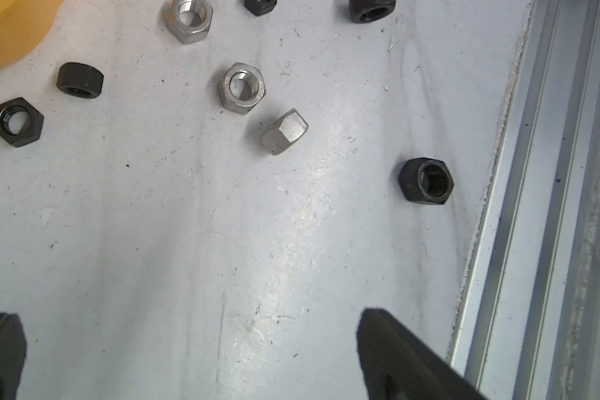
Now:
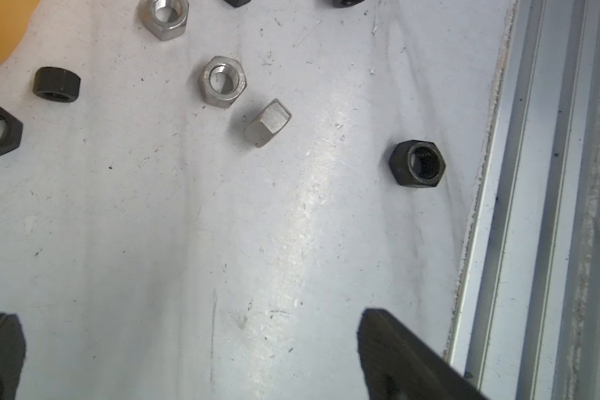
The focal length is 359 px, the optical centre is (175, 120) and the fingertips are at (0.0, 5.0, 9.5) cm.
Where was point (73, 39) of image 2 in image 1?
[97, 36]
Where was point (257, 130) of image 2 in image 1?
[275, 138]
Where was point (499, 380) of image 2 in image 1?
[494, 395]
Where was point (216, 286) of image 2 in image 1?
[226, 289]
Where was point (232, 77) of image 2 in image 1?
[251, 84]
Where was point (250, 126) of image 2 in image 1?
[267, 134]
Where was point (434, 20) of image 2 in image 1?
[447, 42]
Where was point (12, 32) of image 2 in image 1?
[40, 26]
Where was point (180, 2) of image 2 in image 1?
[204, 7]
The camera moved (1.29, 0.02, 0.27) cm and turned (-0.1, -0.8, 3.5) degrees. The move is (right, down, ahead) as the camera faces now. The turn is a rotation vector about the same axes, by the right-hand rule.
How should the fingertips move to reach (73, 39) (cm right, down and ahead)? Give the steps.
In image 1: (97, 36)
Lens distortion: small
Corrected for the turn = (97, 36) rotated by (0.1, 0.8, -3.5) degrees = (97, 40)
Shift in x = 97 - 73 = 24 px
Pixels from centre = 97 - 175 = -78 px
Depth = (focal length · move right - pixels from centre · move ahead) / shift = (359 · 1.29 - (-78) · 0.27) / 24 = (463.11 - (-21.06)) / 24 = 484.17 / 24 = 20.2 cm
Right of the camera ≈ -5.7 cm
Down from the camera ≈ -4.2 cm
Offset = (right, down, depth) - fingertips = (-5.7, -4.2, 20.2) - (0.0, 5.0, 9.5) = (-5.7, -9.2, 10.7) cm
Would closing now pinch that exact spot? no
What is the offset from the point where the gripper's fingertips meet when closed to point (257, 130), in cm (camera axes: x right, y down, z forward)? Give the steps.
In image 1: (275, 138)
Lens distortion: small
Corrected for the turn = (275, 138) rotated by (0.1, 0.8, -3.5) degrees = (281, 131)
Shift in x = 281 - 257 = 24 px
Pixels from centre = 281 - 175 = 106 px
Depth = (focal length · move right - pixels from centre · move ahead) / shift = (359 · 1.29 - 106 · 0.27) / 24 = (463.11 - 28.62) / 24 = 434.49 / 24 = 18.1 cm
Right of the camera = (x - centre x) · depth / focal length = (257 - 175) · 18.1 / 359 = 4.1 cm
Down from the camera = (y - centre y) · depth / focal length = (130 - 120) · 18.1 / 359 = 0.5 cm
Offset = (right, down, depth) - fingertips = (4.1, 0.5, 18.1) - (0.0, 5.0, 9.5) = (4.1, -4.5, 8.6) cm
Would closing now pinch that exact spot? no
